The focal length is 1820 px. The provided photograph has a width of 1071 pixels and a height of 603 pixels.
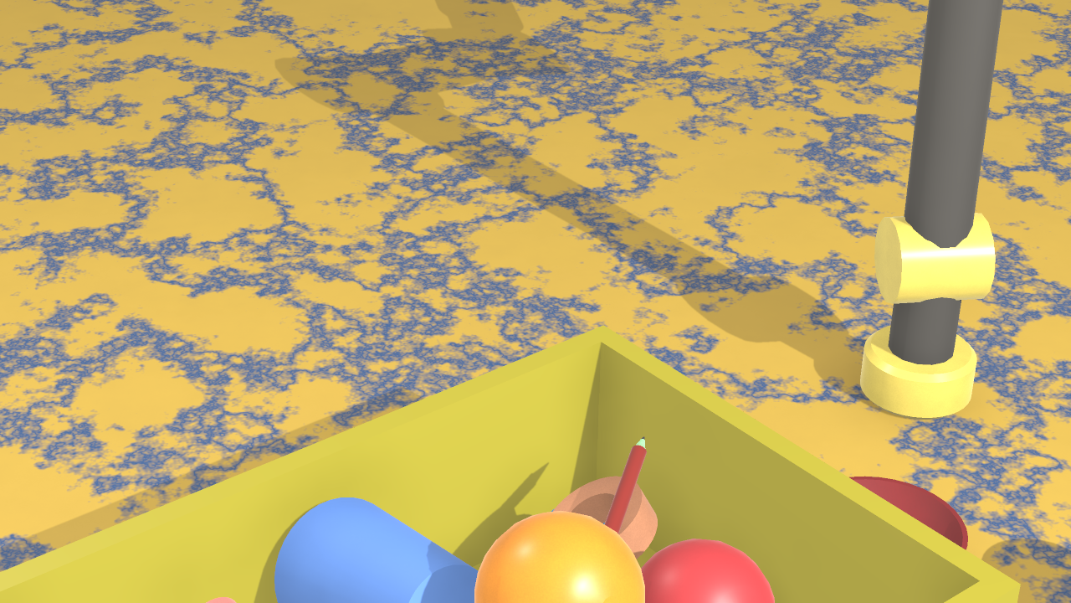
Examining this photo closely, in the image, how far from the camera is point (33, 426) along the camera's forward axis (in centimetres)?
116.8

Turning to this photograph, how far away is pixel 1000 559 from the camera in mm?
1062

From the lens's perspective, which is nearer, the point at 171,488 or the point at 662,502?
the point at 662,502

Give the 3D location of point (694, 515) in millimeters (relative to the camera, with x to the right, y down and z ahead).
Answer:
(89, 120, 1017)

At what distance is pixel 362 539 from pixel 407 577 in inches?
1.83

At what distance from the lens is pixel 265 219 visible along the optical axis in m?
1.423

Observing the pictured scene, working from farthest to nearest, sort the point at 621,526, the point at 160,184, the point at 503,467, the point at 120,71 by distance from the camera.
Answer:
the point at 120,71, the point at 160,184, the point at 503,467, the point at 621,526

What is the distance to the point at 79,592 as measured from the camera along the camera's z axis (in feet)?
2.844

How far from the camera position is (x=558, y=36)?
1765mm

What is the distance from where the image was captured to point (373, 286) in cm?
133.3

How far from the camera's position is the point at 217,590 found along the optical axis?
3.030ft

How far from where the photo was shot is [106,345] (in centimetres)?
125.6

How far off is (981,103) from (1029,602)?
0.980 feet

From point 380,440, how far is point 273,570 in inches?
3.42

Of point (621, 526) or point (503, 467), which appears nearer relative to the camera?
point (621, 526)

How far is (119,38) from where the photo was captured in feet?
5.722

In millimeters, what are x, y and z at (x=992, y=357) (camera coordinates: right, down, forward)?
(317, 39, 1258)

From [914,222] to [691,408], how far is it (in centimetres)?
24.1

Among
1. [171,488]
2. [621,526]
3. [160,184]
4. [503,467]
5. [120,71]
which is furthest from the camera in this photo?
[120,71]

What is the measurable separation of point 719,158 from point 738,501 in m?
0.596

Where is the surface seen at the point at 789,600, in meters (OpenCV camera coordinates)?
(0.136, 0.160, 0.973)

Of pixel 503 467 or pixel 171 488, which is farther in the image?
pixel 171 488
